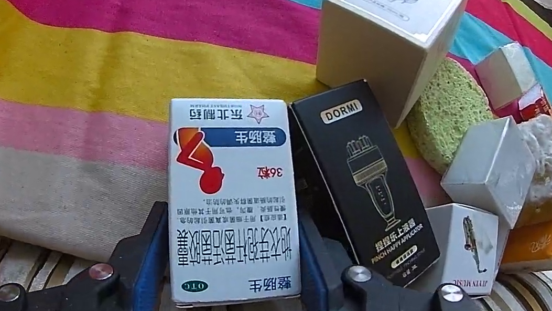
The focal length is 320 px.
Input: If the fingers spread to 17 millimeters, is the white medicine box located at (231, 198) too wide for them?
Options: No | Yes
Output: Yes
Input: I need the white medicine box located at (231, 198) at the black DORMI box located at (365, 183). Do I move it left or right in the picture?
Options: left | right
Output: right
